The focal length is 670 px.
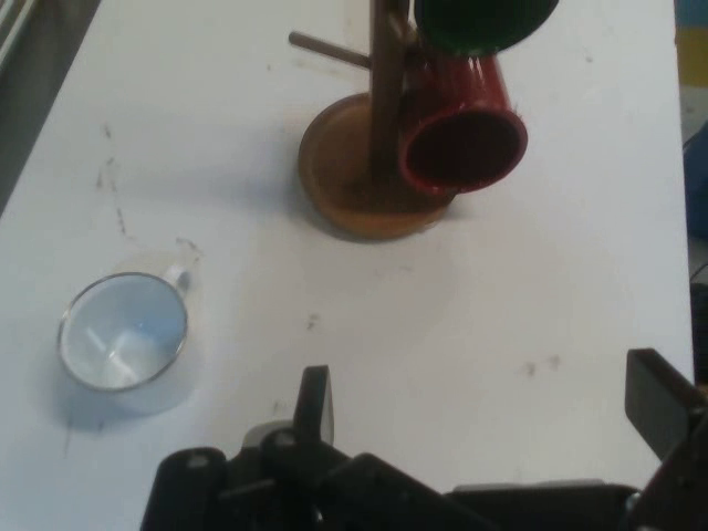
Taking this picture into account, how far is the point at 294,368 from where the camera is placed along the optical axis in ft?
1.744

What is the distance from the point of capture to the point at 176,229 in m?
0.588

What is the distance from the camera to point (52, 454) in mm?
505

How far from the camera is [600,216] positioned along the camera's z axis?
592 millimetres

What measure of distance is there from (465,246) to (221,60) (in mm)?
311

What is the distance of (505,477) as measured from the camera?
0.496 m

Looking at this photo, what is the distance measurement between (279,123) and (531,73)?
25.3 centimetres

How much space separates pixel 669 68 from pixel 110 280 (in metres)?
0.558

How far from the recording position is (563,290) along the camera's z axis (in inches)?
22.10

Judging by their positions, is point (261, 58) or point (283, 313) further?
point (261, 58)

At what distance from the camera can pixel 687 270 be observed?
0.570 m

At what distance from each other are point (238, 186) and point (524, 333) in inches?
11.11

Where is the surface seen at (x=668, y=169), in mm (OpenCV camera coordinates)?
(284, -86, 613)

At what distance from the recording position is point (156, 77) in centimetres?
66.3

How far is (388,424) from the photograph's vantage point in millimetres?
512

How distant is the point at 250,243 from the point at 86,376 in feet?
0.577

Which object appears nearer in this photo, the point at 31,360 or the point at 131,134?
the point at 31,360

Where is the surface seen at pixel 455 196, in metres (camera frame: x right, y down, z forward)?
(0.087, -0.059, 0.582)

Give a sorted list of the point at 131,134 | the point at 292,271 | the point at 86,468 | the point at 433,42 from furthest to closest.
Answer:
the point at 131,134 > the point at 292,271 > the point at 86,468 > the point at 433,42

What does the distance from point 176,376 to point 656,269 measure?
0.399 m

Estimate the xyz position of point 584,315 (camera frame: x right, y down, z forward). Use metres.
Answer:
(0.188, 0.042, 0.551)

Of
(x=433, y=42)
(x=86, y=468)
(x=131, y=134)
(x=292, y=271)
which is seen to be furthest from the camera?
(x=131, y=134)

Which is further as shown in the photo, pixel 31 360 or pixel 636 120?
pixel 636 120
